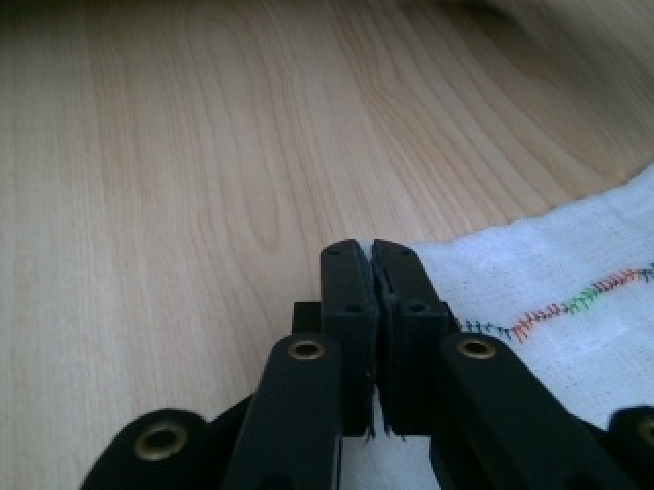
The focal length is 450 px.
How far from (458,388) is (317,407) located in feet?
0.067

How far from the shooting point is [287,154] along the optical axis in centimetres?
14.9

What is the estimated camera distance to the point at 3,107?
14.3 cm

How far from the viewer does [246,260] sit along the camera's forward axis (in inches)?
5.06

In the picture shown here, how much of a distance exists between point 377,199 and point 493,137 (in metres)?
0.056

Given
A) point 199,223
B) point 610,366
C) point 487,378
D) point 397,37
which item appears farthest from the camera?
point 397,37

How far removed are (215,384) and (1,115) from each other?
0.367 feet

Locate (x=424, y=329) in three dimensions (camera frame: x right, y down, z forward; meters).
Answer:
(0.016, 0.014, 0.075)

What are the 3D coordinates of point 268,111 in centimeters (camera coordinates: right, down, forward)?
(-2.0, -4.7, 15.7)

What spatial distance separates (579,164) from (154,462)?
170 millimetres

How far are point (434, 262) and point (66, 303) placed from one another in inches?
3.90

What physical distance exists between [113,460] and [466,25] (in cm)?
20.8

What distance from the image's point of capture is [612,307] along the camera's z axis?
11.9cm

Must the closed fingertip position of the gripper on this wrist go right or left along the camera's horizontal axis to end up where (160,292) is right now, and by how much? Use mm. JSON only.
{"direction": "left", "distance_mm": 54}

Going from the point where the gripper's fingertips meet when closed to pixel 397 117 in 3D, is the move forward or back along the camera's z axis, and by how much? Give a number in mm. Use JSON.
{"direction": "forward", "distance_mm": 51}

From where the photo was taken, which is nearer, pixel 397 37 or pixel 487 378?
pixel 487 378

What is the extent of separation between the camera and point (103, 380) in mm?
108

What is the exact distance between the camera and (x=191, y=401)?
0.357 ft

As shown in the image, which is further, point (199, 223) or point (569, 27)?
point (569, 27)

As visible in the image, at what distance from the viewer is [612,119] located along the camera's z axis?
179 millimetres

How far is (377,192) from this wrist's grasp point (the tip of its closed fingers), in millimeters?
42

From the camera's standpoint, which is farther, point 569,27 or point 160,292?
point 569,27

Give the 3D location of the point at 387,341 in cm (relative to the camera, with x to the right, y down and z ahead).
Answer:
(1.1, 1.7, 8.0)

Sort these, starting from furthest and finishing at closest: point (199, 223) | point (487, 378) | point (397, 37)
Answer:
1. point (397, 37)
2. point (199, 223)
3. point (487, 378)

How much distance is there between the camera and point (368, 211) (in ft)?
0.467

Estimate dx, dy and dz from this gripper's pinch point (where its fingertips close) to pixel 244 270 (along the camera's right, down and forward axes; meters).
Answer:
(-0.033, 0.001, 0.015)

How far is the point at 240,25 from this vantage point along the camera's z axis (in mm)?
176
